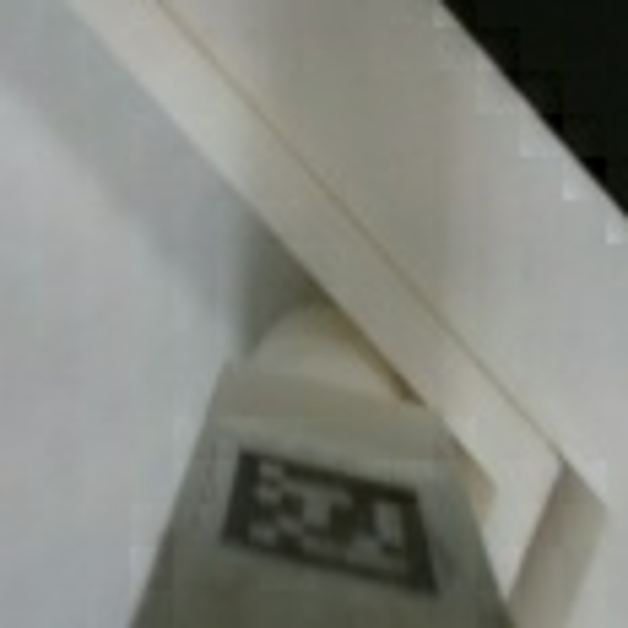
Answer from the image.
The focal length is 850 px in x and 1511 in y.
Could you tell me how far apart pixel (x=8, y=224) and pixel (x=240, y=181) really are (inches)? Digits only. 1.9
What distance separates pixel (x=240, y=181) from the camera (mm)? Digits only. 119
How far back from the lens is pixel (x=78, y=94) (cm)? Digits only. 14.2
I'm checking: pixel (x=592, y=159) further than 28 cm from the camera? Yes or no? no
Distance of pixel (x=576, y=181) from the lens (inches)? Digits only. 4.7
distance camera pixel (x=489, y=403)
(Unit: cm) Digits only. 12.2
